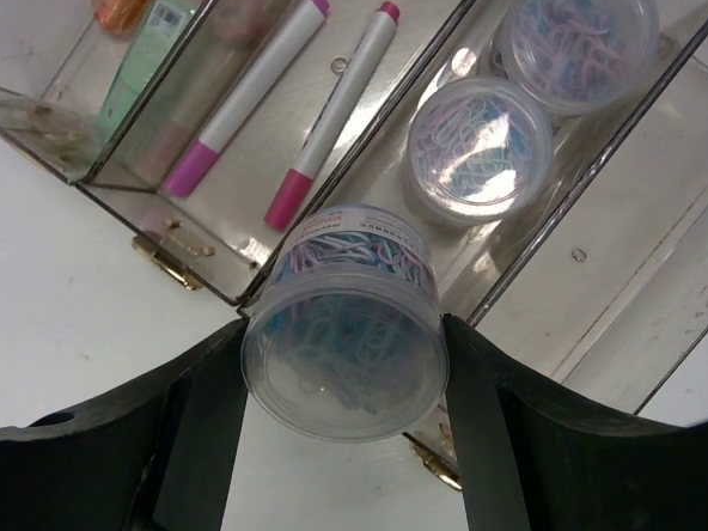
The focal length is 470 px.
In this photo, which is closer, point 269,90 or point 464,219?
point 464,219

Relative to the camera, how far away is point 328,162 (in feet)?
0.80

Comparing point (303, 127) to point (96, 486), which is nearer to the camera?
point (96, 486)

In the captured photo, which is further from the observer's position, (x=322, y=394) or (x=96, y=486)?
(x=322, y=394)

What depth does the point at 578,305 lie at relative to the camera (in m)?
0.25

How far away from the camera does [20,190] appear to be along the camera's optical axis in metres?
0.26

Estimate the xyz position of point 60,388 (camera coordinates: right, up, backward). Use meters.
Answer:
(-0.163, -0.068, -0.262)

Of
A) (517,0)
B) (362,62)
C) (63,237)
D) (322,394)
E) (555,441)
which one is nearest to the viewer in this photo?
(555,441)

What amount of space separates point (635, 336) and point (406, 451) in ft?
0.46

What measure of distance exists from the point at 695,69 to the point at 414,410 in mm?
233

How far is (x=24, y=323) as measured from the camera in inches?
10.25

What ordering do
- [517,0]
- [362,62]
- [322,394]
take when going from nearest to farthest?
1. [322,394]
2. [517,0]
3. [362,62]

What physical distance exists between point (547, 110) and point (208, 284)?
6.26 inches

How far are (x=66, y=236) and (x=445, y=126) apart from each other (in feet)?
0.68

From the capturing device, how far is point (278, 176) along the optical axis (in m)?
0.25

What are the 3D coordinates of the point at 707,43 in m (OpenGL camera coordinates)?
(0.174, 0.109, -0.227)

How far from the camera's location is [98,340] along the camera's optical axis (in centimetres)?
26.0

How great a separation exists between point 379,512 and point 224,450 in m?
0.18

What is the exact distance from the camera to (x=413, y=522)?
261 millimetres

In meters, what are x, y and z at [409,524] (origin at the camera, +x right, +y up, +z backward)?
(0.031, -0.145, -0.261)

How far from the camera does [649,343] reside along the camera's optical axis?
207 millimetres

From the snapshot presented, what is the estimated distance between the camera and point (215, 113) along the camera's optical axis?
239mm

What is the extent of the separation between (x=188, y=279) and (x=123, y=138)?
0.207 feet
